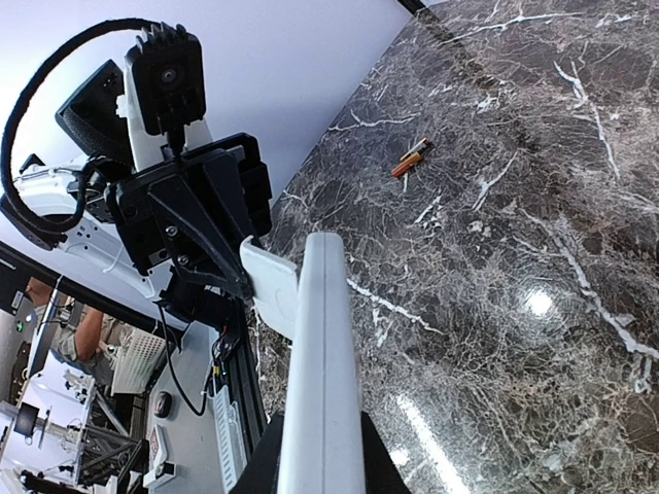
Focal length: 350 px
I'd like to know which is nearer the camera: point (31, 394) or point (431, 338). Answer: Point (431, 338)
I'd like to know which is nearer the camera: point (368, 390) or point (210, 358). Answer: Point (368, 390)
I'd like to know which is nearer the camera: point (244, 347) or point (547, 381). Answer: Point (547, 381)
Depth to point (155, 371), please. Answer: 96.0cm
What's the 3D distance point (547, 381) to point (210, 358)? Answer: 59.2cm
